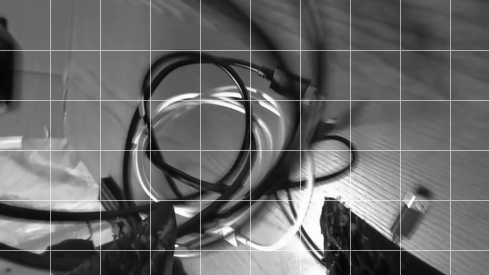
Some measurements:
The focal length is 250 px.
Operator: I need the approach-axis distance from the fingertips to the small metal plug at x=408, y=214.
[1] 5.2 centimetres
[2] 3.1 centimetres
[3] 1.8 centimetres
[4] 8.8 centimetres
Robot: [4]
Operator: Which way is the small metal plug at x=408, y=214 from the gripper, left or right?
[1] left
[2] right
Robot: [2]
